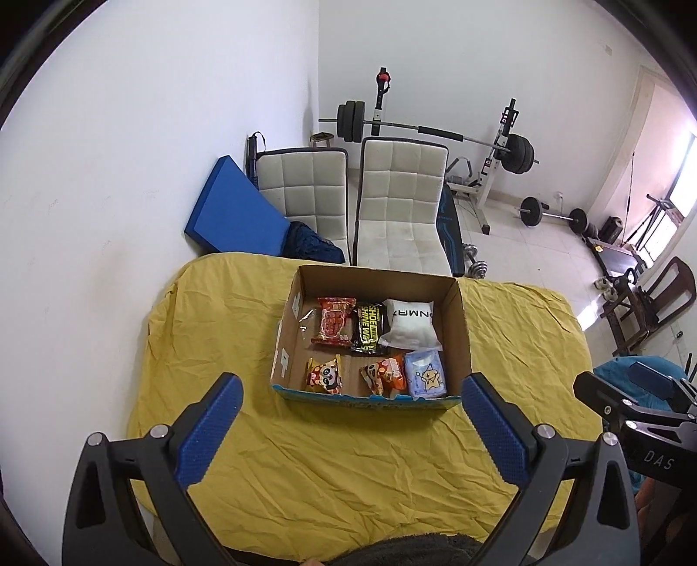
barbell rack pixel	column 496, row 144
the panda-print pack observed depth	17.4 inches
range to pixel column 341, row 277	21.1 inches
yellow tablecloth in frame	YES
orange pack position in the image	column 386, row 375
